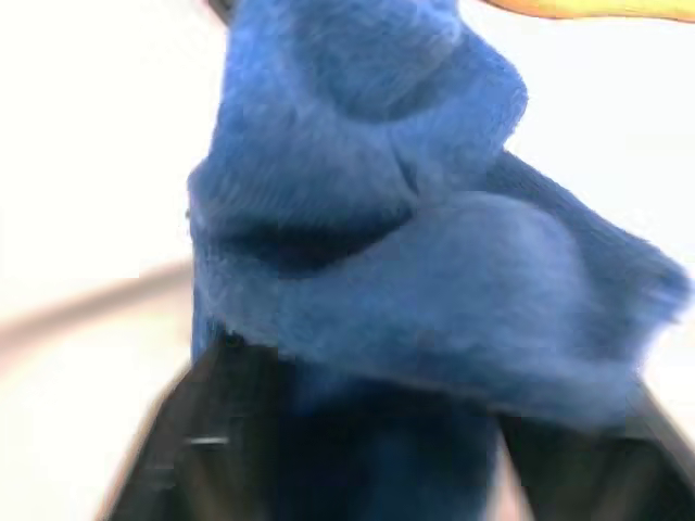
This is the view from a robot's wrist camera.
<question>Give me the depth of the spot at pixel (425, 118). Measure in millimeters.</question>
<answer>Roughly 62 millimeters from the viewpoint.</answer>
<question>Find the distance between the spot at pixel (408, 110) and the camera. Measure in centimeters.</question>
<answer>Somewhere near 6.2 centimeters.</answer>
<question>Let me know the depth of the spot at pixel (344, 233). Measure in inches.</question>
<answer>The spot at pixel (344, 233) sits about 2.4 inches away.</answer>
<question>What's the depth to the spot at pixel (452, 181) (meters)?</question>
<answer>Around 0.063 meters.</answer>
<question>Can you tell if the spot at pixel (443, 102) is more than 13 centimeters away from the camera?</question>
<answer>no</answer>
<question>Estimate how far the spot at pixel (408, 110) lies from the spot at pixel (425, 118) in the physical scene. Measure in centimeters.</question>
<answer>Just about 0.3 centimeters.</answer>
